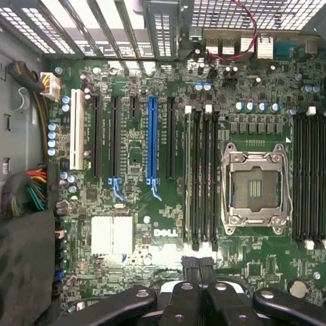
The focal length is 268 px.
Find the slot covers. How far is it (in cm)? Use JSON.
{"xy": [49, 31], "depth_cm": 24.0}
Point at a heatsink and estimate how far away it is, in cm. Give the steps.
Pixel: (109, 235)
Opposite edges: (91, 235), (133, 235)
Size in pixels = 133 - 91 = 42 px
Physical size ≈ 4.6 cm
Distance from the camera = focal length × physical size / size in pixels = 268 × 4.6 / 42 = 29.4 cm
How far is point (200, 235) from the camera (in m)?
0.301
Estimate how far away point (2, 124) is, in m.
0.234
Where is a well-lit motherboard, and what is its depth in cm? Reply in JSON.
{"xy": [139, 156], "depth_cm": 30.3}
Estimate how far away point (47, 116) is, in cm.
29.6
